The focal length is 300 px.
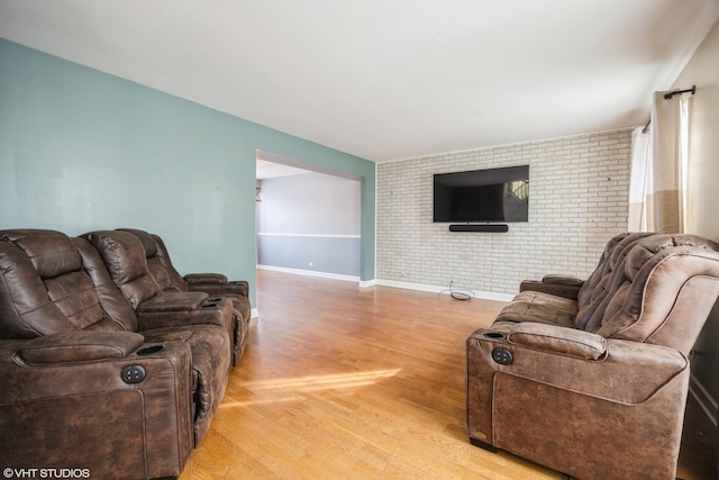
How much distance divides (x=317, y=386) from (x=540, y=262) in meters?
3.85

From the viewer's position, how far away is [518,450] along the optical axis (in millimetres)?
1432

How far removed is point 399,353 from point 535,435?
145cm

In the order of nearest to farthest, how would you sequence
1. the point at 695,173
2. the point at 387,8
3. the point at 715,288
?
1. the point at 715,288
2. the point at 387,8
3. the point at 695,173

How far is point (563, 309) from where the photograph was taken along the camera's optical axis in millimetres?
2363

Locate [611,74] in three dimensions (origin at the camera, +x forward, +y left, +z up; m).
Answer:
(2.50, -2.09, 1.37)

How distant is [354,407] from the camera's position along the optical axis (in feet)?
6.34

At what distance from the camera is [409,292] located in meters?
5.36

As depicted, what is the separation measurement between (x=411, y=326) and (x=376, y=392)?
1.50 meters

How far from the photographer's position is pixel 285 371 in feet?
7.84

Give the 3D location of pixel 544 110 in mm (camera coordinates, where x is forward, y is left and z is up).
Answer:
(3289, -2013, 1407)

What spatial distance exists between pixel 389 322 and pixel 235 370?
186cm

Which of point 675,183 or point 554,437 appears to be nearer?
point 554,437

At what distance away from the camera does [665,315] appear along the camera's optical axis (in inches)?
50.8

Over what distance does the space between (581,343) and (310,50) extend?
2.35 metres

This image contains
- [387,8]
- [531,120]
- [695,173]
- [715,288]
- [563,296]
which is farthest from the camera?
[531,120]

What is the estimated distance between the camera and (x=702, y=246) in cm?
143

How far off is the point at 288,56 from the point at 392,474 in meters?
2.65

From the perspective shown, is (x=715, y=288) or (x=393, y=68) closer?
(x=715, y=288)

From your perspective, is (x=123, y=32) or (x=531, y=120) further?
(x=531, y=120)

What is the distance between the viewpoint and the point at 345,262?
21.7ft

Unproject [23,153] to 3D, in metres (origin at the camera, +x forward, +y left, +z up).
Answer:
(2.14, 2.38, 0.61)

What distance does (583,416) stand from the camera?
4.21ft
